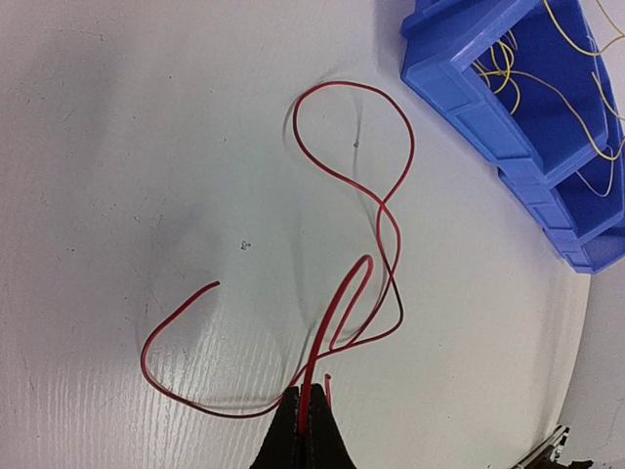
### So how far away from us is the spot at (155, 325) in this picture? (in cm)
Roughly 13.1 cm from the viewpoint.

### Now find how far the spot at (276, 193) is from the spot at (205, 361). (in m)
About 0.087 m, straight-line.

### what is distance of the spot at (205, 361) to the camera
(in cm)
About 14.3 cm.

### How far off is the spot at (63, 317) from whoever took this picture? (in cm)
11.0 cm, roughly.

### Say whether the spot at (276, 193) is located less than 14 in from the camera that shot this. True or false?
True.

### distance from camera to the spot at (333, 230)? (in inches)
I'd say 7.1 in.

